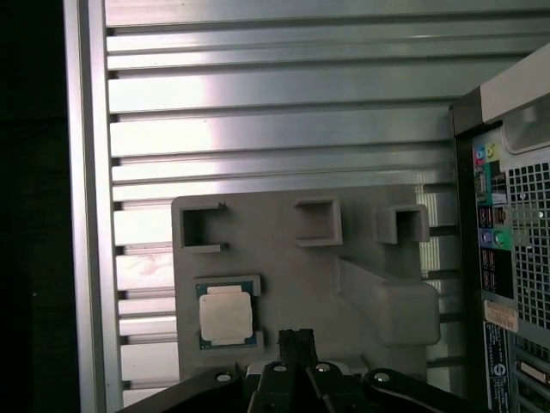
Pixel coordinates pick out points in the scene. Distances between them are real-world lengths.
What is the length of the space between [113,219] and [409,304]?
0.840ft

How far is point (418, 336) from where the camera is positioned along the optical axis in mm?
161

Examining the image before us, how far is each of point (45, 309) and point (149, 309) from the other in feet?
3.501

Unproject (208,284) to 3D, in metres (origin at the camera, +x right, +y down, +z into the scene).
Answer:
(-0.055, 0.061, 0.286)

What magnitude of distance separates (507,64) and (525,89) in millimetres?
131

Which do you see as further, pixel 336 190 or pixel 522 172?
pixel 336 190

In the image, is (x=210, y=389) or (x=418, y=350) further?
(x=418, y=350)

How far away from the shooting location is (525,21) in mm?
315

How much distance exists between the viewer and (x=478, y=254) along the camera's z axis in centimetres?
29.2

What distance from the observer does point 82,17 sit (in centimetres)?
30.8

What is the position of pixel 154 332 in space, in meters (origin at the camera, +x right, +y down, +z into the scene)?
(-0.107, 0.108, 0.302)

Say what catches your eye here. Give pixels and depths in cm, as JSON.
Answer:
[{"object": "grey holder", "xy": [292, 284], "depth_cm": 29.9}, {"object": "cpu", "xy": [226, 315], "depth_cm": 28.2}]

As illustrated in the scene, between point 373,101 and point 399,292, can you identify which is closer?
point 399,292

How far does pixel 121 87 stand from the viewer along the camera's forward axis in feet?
1.005

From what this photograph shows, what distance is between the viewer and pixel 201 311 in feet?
0.921

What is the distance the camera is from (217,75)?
30.8cm

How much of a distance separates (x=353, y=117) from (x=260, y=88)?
0.290 feet

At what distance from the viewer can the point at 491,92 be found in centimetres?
24.4
